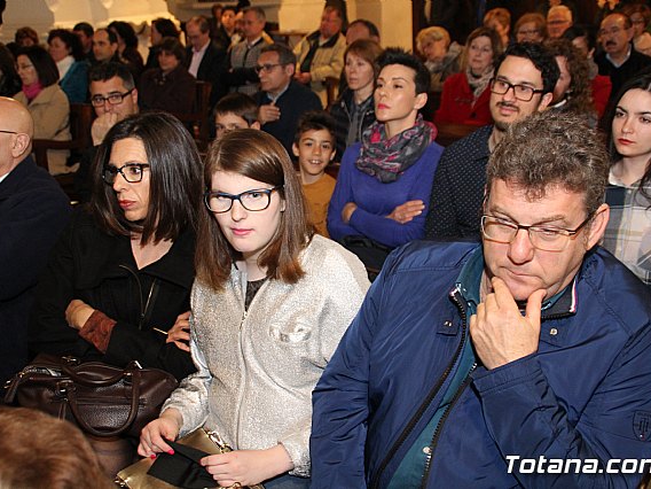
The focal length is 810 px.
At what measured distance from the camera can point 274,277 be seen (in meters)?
2.15

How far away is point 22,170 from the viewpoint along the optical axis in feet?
10.5

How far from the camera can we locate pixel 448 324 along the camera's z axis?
69.0 inches

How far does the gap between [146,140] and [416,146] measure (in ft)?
4.81

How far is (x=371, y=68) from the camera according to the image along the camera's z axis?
5.15 meters

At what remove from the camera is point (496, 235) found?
5.52 ft

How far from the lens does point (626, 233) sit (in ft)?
9.63

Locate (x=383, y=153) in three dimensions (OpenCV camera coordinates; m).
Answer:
(0.27, -0.42, 3.74)

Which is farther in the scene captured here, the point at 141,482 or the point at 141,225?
the point at 141,225

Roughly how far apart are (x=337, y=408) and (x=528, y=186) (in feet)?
2.28

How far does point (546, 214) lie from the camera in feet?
5.32

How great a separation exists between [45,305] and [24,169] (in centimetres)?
80

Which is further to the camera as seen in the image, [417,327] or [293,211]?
[293,211]

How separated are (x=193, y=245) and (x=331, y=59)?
5360 mm

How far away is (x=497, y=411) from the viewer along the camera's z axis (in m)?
1.57

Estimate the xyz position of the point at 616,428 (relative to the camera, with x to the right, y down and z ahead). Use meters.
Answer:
(0.57, 0.36, 1.61)

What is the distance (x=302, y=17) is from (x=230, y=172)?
31.2ft

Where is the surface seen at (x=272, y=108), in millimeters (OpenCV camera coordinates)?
(-380, -969, 5807)

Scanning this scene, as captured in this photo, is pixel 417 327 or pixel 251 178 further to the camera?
pixel 251 178

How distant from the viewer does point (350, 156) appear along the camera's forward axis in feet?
12.7

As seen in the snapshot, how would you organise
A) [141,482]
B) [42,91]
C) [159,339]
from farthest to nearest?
[42,91]
[159,339]
[141,482]

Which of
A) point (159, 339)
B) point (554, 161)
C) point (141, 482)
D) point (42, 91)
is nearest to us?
point (554, 161)

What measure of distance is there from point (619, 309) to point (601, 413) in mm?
212
